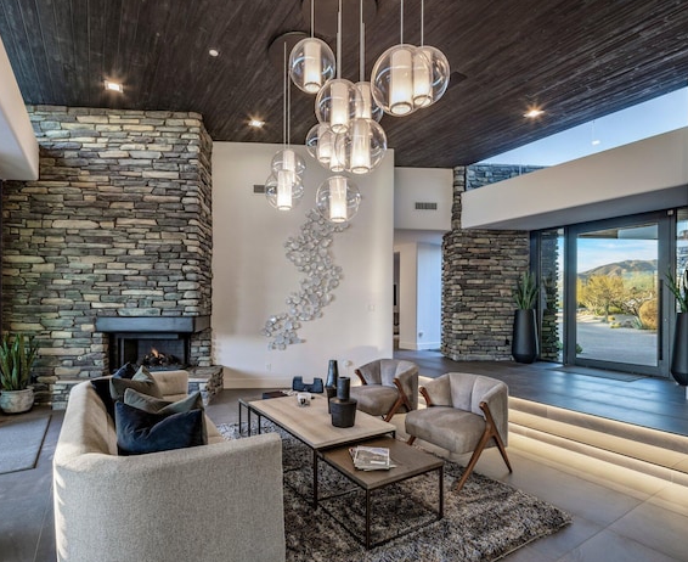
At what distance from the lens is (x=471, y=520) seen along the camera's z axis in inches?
96.5

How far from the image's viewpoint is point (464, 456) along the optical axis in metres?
3.49

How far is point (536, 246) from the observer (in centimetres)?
742

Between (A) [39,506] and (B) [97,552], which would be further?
(A) [39,506]

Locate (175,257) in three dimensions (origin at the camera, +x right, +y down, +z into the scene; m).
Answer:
(-2.20, -0.30, 5.17)

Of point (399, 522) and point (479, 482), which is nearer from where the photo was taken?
point (399, 522)

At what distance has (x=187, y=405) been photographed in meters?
2.12

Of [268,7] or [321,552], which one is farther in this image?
[268,7]

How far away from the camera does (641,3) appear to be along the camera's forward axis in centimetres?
323

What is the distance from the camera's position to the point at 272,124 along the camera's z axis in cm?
546

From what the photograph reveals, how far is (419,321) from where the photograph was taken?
893 cm

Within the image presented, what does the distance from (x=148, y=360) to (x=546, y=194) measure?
6039mm

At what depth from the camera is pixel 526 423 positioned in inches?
168

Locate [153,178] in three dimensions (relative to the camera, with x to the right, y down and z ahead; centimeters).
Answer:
(-246, -132, 514)

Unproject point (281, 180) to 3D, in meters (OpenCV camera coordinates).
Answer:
(-0.54, -0.86, 3.47)

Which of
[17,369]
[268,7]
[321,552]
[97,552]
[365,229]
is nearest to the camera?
[97,552]

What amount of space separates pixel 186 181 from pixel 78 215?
4.59ft

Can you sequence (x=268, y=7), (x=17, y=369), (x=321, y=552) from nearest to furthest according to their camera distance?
(x=321, y=552) → (x=268, y=7) → (x=17, y=369)

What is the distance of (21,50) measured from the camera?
372cm

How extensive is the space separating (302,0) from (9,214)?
4.39m

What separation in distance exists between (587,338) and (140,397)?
6.66 meters

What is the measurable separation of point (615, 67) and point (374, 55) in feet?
7.94

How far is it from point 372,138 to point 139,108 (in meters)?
3.81
